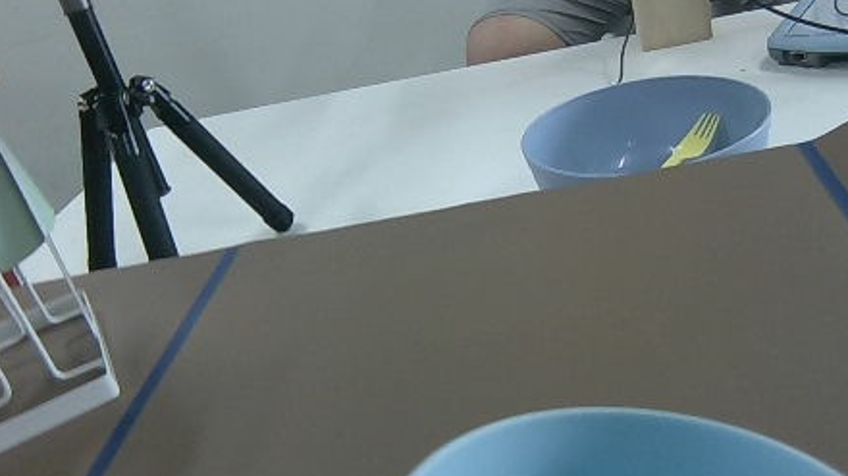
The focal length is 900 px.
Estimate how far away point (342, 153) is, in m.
1.05
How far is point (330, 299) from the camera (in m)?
0.54
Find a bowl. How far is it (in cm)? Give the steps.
Pixel: (621, 130)
Edge pixels: (522, 147), (770, 102)
Size in pixels = √((770 − 522)² + (147 − 102)²) = 252 px
Physical size ≈ 19.6 cm
Distance = focal length × physical size ÷ size in pixels = 900 × 19.6 ÷ 252 = 70.0 cm
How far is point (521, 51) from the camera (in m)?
1.29
